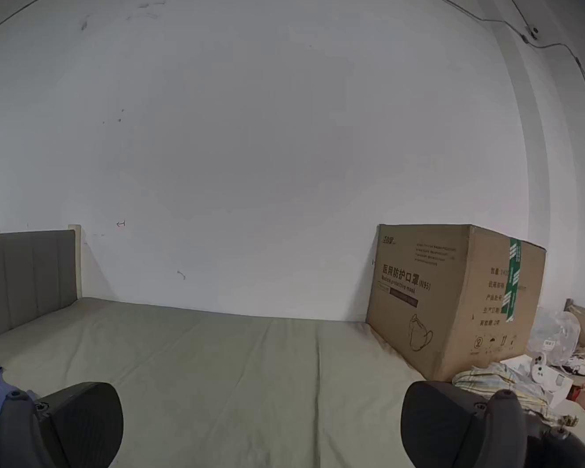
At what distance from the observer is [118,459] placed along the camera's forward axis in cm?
22.3

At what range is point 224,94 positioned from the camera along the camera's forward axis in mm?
1086

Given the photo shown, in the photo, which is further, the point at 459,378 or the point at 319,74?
the point at 319,74

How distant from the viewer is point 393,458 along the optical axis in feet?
1.070

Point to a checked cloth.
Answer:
(497, 380)

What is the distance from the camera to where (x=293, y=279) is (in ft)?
3.768

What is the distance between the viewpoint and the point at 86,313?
0.775 meters

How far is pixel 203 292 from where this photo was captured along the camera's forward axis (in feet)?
3.559

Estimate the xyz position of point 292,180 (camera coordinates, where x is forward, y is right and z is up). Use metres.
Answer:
(1.141, 0.002, 0.245)

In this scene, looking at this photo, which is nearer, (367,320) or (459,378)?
(459,378)

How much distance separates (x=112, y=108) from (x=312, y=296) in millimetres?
1433

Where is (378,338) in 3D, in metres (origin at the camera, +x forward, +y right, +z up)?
(0.977, 0.381, -0.432)

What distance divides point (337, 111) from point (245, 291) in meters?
0.985

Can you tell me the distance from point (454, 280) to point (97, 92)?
1838 millimetres

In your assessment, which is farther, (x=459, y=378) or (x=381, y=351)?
(x=381, y=351)

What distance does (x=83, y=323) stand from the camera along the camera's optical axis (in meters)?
0.680

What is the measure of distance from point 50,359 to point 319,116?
1.421 metres

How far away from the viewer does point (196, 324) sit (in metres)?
0.898
